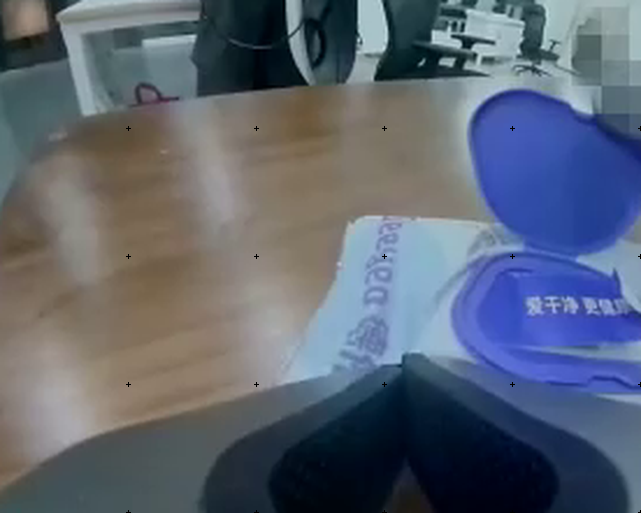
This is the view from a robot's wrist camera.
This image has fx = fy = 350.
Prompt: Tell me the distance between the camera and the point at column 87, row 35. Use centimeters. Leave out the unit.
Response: 102.2

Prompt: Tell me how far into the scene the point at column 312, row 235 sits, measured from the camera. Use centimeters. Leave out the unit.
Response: 20.7

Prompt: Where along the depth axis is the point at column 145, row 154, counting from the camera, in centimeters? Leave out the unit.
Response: 27.9

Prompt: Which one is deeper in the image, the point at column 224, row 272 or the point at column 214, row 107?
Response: point at column 214, row 107

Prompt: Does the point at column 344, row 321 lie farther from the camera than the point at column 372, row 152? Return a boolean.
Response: False

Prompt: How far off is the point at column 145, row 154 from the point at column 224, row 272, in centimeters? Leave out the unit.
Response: 16.2

